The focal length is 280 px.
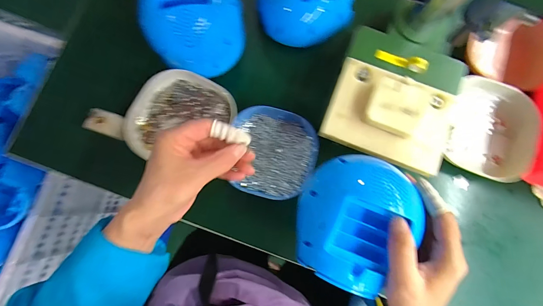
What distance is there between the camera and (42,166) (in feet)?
1.56

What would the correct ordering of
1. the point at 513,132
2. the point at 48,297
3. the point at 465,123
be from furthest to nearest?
the point at 465,123 → the point at 513,132 → the point at 48,297

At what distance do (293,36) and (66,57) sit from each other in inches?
14.92

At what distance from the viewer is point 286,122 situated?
0.43 m

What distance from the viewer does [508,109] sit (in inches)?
16.46

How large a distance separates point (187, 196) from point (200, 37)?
229mm

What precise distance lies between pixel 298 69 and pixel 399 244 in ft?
1.01

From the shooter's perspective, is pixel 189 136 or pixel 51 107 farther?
pixel 51 107

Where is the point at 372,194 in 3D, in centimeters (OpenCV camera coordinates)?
(10.6, 4.4, 29.5)

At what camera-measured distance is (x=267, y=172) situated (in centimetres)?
41.8

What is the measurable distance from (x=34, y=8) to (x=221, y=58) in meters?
2.16

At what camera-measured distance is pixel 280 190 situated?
1.346 feet

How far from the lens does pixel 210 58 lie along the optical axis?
41.8cm

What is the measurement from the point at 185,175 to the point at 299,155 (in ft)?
0.64

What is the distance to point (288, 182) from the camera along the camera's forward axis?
0.41 m

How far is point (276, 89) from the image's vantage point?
0.46 m

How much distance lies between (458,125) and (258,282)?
16.31 inches

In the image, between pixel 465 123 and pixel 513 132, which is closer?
pixel 513 132

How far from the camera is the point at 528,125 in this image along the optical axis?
1.319 feet

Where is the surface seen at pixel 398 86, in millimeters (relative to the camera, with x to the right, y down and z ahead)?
(155, -81, 344)

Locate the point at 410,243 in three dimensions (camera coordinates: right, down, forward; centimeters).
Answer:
(12.9, 8.4, 25.9)

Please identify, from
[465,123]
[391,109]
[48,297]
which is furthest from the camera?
[465,123]

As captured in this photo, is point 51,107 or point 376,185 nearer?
point 376,185
